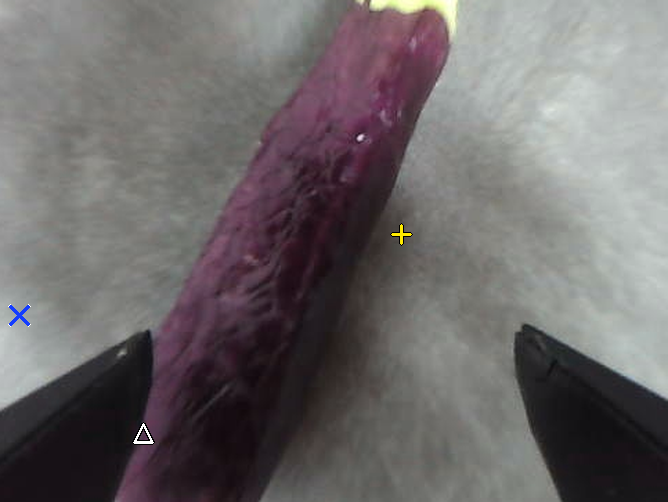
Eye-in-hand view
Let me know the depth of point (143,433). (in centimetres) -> 15.6 cm, roughly.
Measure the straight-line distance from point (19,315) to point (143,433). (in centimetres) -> ~8.0 cm
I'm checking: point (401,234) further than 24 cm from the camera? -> nope
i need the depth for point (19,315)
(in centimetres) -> 20.7 cm.
